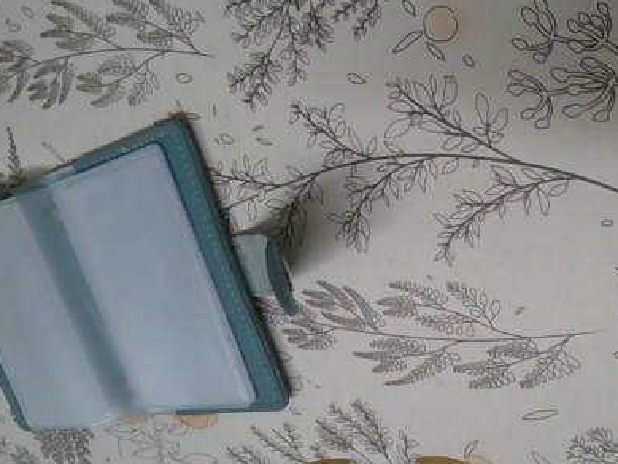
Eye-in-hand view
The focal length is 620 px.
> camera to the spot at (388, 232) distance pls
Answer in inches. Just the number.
7
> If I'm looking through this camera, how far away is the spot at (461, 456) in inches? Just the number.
8
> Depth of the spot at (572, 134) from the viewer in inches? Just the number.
6
